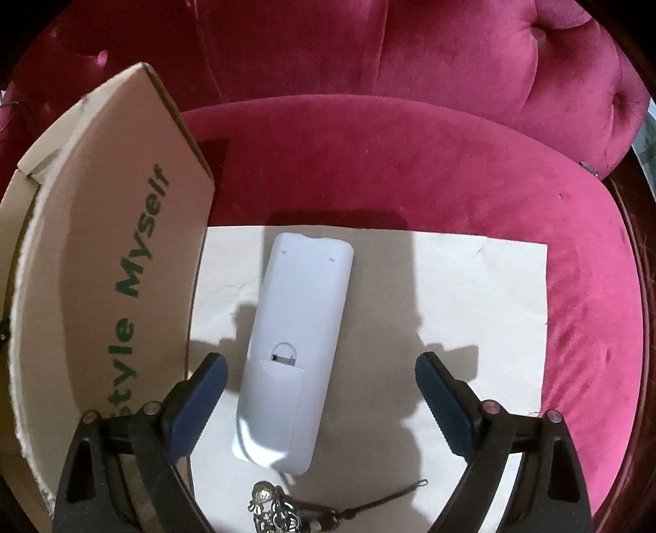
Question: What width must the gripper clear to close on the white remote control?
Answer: roughly 4.4 cm

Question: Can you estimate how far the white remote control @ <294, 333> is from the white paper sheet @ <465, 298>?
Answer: 10.5 cm or so.

